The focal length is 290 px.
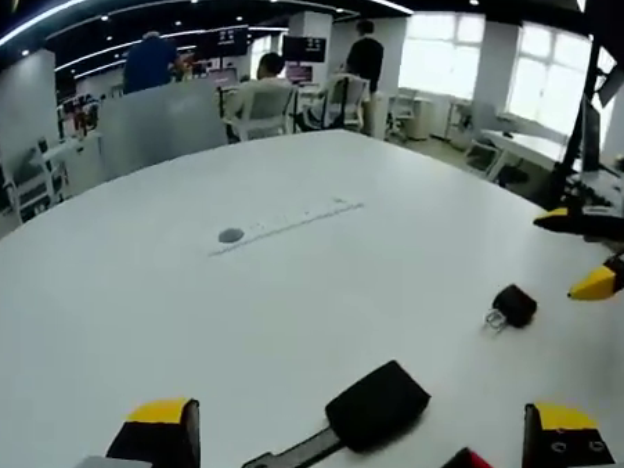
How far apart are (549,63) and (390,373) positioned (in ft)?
16.254

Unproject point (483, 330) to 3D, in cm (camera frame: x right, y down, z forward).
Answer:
(19.3, 10.7, 27.8)

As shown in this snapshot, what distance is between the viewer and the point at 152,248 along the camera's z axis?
0.421 m

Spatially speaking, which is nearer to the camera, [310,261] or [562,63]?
[310,261]

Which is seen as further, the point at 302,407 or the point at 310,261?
the point at 310,261

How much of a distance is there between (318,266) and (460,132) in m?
4.821

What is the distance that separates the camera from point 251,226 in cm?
47.1

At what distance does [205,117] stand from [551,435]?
112.1 centimetres

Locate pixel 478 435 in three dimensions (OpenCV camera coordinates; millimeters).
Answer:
(135, 170, 174)

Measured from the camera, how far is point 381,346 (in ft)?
0.880

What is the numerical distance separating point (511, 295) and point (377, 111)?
12.147 ft

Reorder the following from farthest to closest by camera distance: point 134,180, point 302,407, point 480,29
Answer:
point 480,29 > point 134,180 > point 302,407

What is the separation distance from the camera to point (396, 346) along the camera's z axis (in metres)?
0.267

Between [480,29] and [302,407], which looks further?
[480,29]

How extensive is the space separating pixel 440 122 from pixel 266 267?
5013 millimetres

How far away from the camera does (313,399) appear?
0.725 ft

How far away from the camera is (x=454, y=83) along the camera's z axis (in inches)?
160.46

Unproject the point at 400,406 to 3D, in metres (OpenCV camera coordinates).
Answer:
(0.063, 0.129, 0.185)

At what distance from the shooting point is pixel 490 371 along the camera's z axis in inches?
8.99

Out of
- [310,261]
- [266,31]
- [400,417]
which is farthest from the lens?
[266,31]

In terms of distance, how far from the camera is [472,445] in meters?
0.167

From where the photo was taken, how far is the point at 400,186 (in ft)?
2.103

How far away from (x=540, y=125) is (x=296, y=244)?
449.5 centimetres
